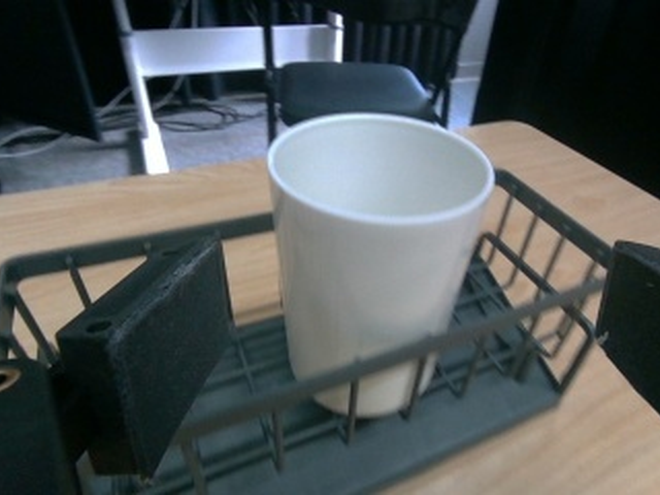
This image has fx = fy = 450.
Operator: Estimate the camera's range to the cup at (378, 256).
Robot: The camera is 12 cm from the cup at (378, 256).
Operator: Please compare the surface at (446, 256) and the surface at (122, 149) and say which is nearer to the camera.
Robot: That would be the surface at (446, 256).
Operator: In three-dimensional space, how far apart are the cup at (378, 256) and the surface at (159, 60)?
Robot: approx 175 cm
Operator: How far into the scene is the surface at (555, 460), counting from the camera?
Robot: About 21 cm from the camera.
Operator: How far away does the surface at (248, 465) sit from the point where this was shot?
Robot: I'd estimate 20 cm.
